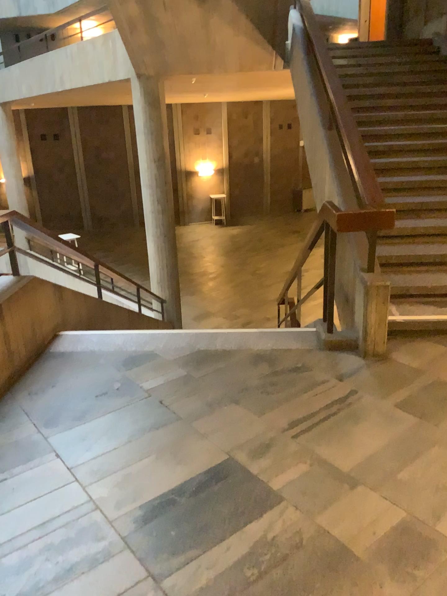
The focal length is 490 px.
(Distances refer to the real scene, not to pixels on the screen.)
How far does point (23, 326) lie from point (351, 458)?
6.98ft

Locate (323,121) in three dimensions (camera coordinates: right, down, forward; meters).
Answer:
(0.83, -1.40, 4.06)

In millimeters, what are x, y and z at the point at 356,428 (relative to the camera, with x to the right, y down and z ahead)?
(656, 672, 2428)

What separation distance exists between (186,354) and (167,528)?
4.93 feet

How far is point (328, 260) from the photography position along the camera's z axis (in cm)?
317

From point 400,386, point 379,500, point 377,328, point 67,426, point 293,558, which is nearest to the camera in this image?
point 293,558

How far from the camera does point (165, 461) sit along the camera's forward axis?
7.36 ft

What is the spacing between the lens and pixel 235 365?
3.12 metres

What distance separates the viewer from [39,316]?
3.39 m

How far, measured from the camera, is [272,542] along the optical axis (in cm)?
179

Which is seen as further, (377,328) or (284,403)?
(377,328)

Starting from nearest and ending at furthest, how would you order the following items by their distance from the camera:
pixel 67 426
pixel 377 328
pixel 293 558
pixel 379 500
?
pixel 293 558
pixel 379 500
pixel 67 426
pixel 377 328

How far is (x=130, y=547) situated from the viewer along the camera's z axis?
1.79 m

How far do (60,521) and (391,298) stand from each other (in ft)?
8.96

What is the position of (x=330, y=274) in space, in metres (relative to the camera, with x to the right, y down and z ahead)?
(0.70, -0.11, 3.19)

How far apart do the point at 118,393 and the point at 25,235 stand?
146 cm

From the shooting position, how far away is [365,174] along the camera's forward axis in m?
3.24

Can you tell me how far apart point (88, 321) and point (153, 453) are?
2042 millimetres

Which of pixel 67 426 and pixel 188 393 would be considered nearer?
pixel 67 426

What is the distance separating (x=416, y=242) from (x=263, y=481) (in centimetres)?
266

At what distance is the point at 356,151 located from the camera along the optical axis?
3.46 metres

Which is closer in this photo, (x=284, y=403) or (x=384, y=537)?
(x=384, y=537)

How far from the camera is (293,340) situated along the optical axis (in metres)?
3.41
